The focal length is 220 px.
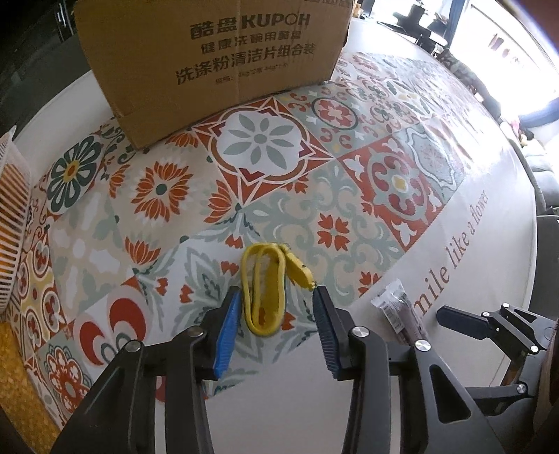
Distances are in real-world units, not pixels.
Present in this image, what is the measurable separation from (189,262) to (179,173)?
0.238 ft

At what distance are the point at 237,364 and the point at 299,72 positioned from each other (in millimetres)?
264

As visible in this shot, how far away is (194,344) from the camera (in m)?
0.072

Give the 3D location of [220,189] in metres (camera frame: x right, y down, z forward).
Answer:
(-0.042, -0.036, 0.154)

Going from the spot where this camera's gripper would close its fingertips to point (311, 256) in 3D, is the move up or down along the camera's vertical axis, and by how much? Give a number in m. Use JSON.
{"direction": "up", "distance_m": 0.021}

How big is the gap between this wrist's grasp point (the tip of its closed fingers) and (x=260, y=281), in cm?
1.3

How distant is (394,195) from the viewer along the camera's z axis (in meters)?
0.174

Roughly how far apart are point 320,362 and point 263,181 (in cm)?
13.9

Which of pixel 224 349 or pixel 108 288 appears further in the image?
pixel 108 288

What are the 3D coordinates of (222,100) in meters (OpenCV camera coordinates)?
(-0.049, -0.123, 0.160)

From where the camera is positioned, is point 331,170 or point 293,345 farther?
point 331,170

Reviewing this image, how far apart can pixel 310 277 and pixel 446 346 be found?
0.545 ft

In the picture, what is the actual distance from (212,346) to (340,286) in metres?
0.099

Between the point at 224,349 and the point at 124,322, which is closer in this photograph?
the point at 224,349

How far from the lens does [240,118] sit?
178 mm

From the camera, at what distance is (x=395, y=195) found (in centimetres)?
17.4

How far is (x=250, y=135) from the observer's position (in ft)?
0.567

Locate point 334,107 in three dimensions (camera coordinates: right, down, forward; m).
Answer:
(0.063, -0.144, 0.200)

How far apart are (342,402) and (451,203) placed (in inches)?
9.16

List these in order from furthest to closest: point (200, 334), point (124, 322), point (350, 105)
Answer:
point (350, 105)
point (124, 322)
point (200, 334)

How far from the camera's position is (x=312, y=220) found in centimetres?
15.5

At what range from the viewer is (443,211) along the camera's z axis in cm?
18.0

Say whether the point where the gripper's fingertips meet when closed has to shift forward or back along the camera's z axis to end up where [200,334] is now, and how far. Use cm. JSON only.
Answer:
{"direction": "back", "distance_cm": 5.3}

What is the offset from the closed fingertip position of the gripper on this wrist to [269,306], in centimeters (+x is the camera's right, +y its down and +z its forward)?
(-0.4, 0.9, -0.1)

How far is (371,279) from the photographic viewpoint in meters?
0.148

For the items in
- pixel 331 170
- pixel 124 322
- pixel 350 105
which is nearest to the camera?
pixel 124 322

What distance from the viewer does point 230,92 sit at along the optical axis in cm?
15.6
